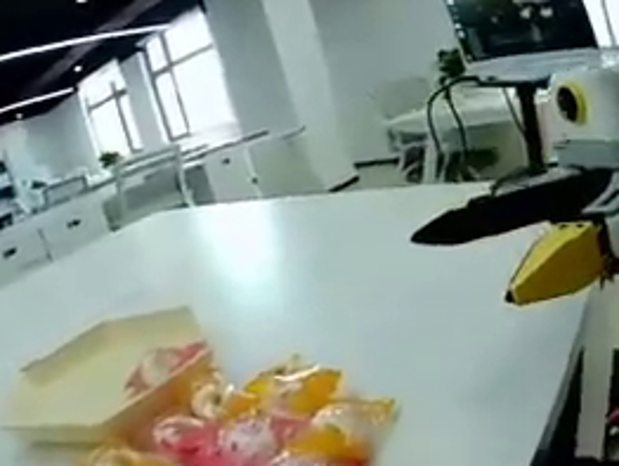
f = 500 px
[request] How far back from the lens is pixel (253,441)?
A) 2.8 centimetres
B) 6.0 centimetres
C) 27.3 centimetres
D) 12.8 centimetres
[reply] C)
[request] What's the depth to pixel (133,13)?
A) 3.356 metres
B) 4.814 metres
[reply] B)
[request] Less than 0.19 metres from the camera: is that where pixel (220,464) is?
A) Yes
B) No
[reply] B)
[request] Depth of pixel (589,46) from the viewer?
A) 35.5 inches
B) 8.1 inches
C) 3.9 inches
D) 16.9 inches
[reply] A)
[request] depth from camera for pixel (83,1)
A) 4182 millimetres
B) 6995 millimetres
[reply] A)
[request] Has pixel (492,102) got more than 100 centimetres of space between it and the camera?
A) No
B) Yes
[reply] B)
